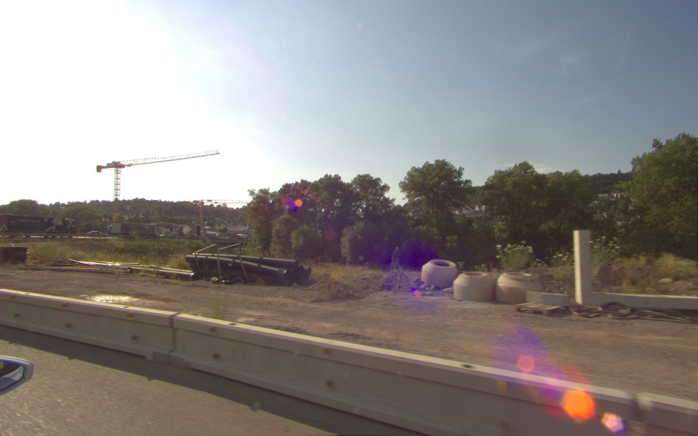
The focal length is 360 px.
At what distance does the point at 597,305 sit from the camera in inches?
345

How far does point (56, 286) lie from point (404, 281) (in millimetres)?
11967

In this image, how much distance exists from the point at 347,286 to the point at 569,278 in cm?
683

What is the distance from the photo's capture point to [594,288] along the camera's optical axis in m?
8.84

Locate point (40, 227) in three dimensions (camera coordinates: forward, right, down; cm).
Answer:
(7223, -6255, 49)

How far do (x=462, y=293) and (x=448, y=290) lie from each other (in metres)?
1.01

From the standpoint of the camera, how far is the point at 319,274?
49.2 feet

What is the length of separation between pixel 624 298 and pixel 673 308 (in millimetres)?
947

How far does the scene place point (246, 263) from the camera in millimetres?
14842

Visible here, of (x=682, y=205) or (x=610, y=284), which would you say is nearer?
(x=610, y=284)

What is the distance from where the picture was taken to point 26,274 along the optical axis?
51.1 feet

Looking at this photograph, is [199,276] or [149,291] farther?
[199,276]

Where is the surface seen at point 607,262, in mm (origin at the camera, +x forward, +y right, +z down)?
(11442, 8280, 1157)

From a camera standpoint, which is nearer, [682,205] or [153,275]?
[153,275]

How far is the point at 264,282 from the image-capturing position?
47.0 feet

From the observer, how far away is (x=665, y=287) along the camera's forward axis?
30.6 feet

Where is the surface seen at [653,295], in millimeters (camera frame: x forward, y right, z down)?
(9198, 7837, 1747)

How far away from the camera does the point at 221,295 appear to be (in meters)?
11.0

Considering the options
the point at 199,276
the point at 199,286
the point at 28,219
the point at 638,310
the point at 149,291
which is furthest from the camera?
the point at 28,219

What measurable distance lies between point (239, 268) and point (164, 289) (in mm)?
3316

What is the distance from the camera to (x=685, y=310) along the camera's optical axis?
26.9ft

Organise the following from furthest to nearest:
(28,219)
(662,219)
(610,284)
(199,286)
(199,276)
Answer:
(662,219)
(28,219)
(199,276)
(199,286)
(610,284)

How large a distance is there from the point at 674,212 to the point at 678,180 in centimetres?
684
